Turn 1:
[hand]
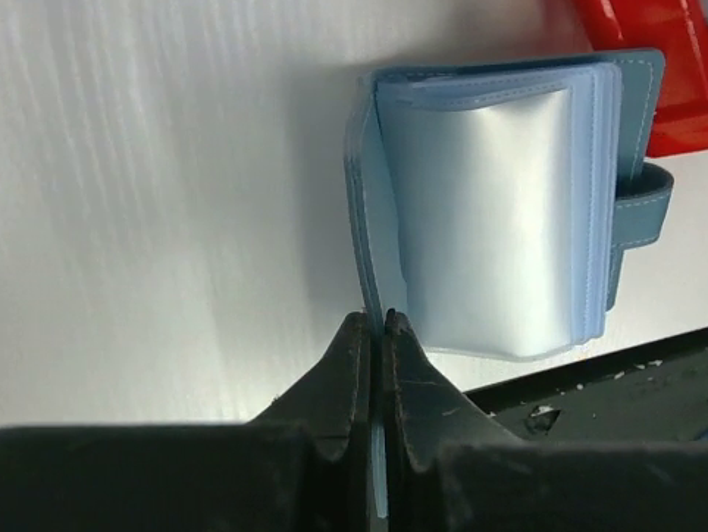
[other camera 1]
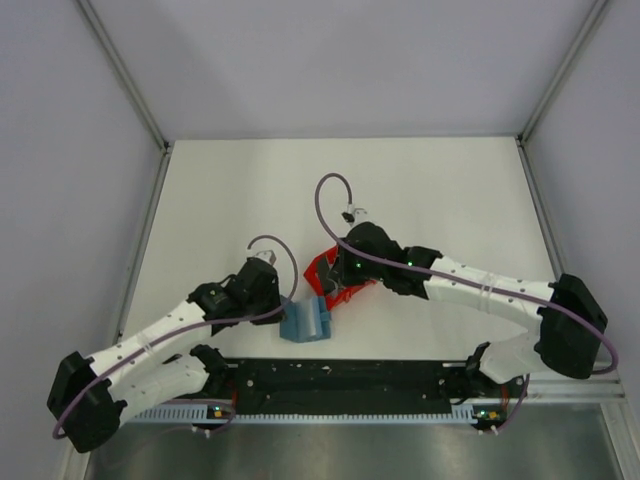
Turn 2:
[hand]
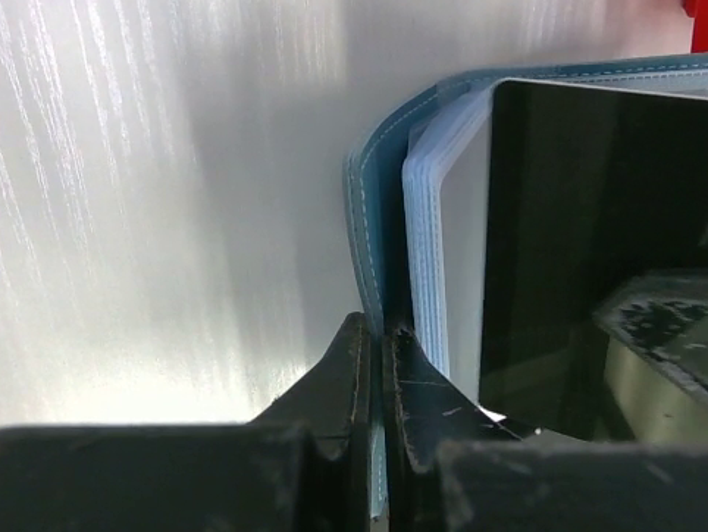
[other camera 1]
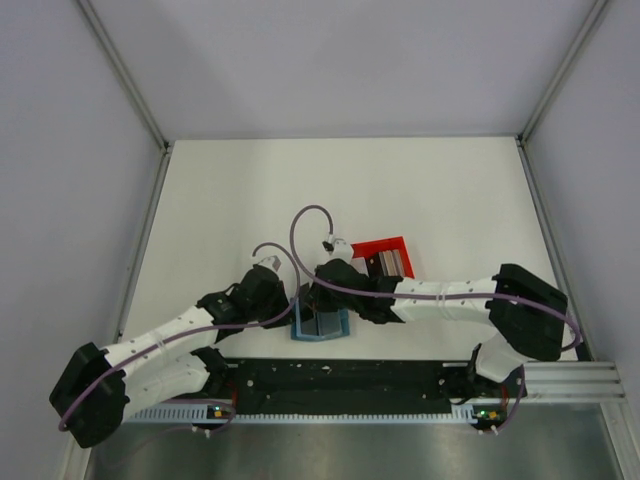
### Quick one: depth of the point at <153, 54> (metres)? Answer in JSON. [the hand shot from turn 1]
{"answer_m": 0.151}

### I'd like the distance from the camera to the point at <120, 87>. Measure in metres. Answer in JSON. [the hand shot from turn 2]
{"answer_m": 0.124}

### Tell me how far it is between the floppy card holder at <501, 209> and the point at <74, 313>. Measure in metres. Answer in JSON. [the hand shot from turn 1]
{"answer_m": 0.131}

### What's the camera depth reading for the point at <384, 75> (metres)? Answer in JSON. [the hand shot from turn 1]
{"answer_m": 0.164}

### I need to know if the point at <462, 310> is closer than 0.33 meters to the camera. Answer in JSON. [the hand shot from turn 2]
{"answer": true}

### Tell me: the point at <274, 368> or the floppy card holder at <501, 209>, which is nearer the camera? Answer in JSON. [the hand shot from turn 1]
{"answer": "floppy card holder at <501, 209>"}

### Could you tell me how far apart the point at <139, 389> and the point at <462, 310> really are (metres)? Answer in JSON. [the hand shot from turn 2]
{"answer_m": 0.088}

